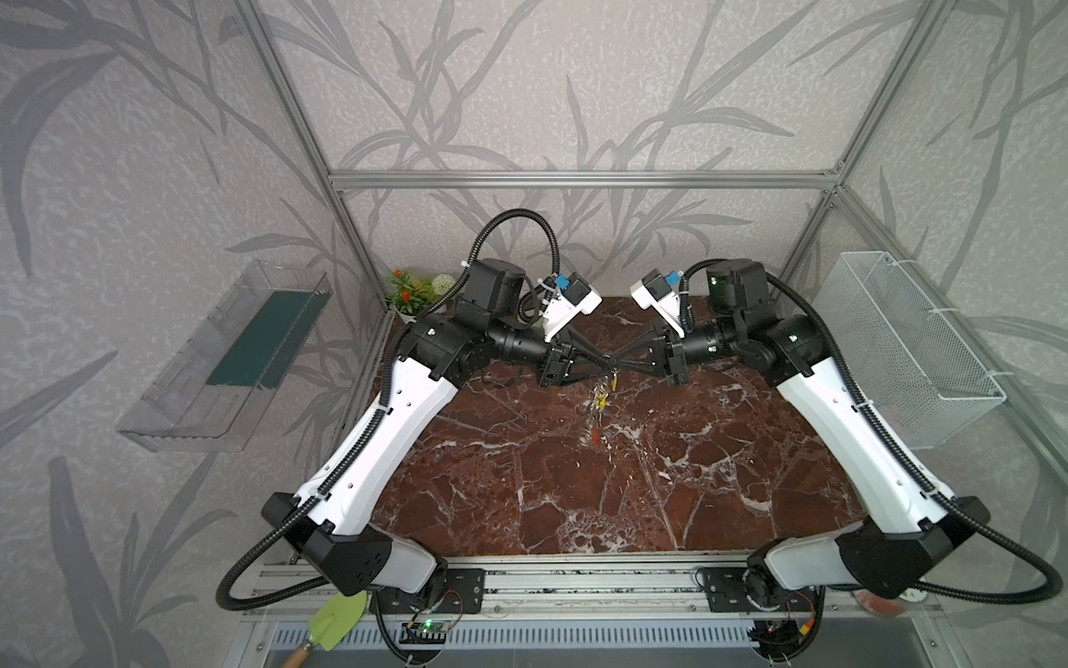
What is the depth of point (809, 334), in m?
0.47
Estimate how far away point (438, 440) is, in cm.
94.6
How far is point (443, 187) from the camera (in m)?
1.00
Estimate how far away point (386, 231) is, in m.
1.09
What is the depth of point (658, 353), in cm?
56.4
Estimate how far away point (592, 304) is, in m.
0.53
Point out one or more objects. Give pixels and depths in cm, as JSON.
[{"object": "white wire mesh basket", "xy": [918, 373], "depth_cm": 63.0}, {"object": "aluminium base rail", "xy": [611, 598], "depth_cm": 74.4}]
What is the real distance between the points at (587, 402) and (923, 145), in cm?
84.2
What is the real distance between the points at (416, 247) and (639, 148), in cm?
63.5
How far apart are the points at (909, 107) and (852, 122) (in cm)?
10.5
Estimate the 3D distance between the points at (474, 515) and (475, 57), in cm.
90.9
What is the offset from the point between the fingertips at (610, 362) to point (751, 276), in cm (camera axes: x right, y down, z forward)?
15.9, -10.9, -9.5
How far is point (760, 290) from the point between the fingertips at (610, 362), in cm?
21.5
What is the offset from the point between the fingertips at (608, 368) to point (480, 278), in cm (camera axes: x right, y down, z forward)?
-16.4, -11.5, -9.3
